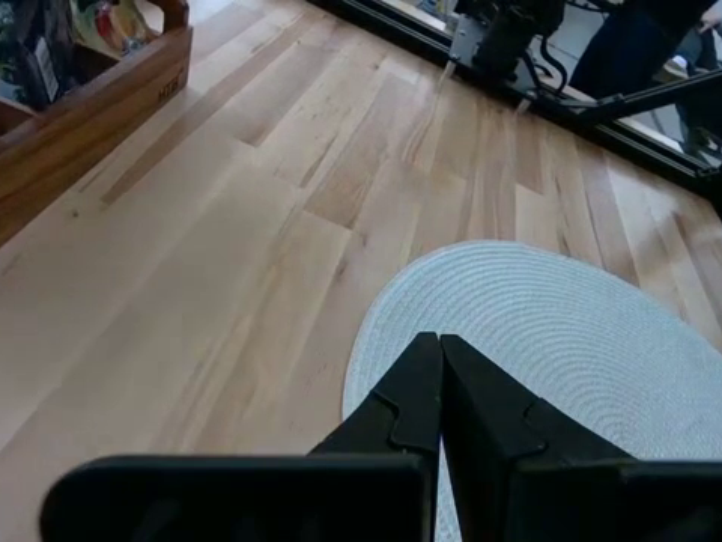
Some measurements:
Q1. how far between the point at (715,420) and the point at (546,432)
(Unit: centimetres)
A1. It's about 37.3 centimetres.

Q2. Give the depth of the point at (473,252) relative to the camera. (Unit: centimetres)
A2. The depth is 37.6 centimetres.

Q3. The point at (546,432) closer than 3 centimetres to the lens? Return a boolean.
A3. False

